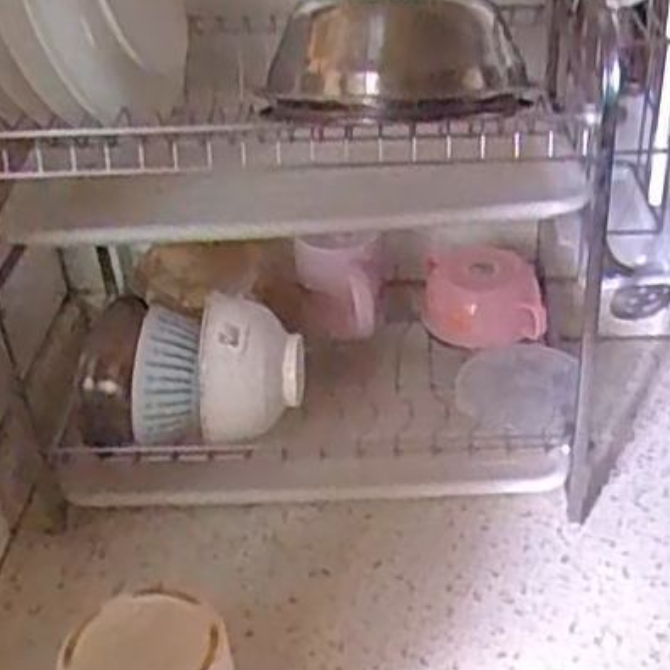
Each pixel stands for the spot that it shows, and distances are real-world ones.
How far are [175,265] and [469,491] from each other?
31.6 centimetres

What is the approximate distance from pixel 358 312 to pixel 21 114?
0.322m

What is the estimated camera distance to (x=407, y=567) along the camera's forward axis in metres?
0.805

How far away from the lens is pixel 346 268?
0.901m

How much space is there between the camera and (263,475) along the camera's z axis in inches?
33.23

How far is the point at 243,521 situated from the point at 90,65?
0.367 meters

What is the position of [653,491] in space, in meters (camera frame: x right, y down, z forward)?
(0.260, 0.127, 0.848)

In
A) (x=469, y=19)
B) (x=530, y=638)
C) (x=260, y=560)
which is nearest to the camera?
(x=469, y=19)

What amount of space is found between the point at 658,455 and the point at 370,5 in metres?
0.455

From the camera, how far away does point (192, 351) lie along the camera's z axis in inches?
31.35

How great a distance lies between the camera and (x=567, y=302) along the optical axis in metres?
0.997

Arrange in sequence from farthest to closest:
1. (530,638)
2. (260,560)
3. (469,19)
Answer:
1. (260,560)
2. (530,638)
3. (469,19)

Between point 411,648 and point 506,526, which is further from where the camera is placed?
point 506,526

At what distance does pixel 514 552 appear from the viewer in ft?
2.657

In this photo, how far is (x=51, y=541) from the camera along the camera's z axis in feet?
2.801

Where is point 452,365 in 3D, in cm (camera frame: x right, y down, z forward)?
(9.9, 2.6, 89.0)

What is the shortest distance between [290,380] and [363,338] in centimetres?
12.1

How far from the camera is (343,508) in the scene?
2.780 feet

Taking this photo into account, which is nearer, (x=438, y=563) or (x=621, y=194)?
(x=438, y=563)

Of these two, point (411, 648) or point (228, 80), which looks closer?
point (411, 648)

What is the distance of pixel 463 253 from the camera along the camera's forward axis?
3.106ft

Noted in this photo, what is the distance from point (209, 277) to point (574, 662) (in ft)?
1.437

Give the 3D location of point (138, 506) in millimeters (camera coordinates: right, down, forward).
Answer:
(-158, 138, 861)
